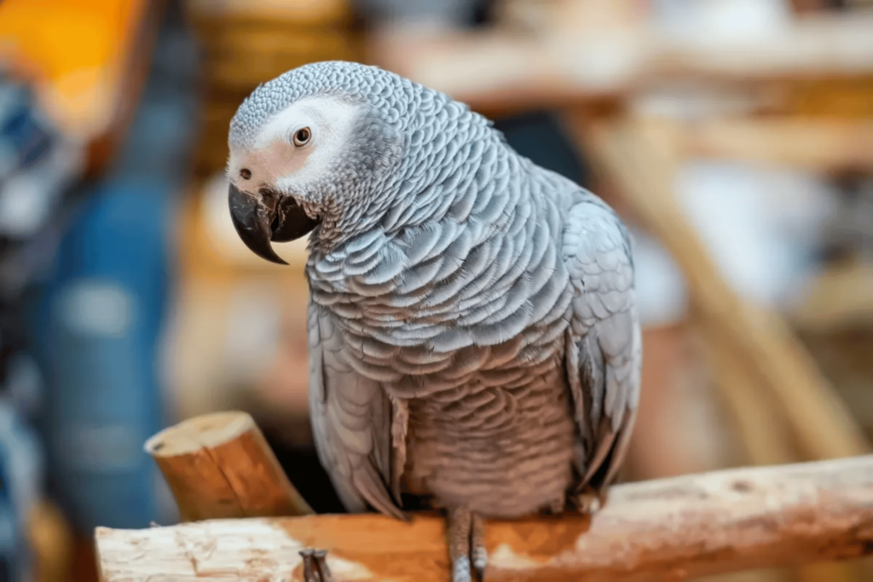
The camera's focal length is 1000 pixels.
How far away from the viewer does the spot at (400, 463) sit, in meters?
0.417 m
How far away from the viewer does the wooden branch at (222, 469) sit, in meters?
0.404 m
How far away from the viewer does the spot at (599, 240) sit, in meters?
0.394 m
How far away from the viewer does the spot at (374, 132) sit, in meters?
0.354 m
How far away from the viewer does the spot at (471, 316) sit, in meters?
0.371 m
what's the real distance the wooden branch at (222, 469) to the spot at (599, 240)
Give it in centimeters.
17.7 cm
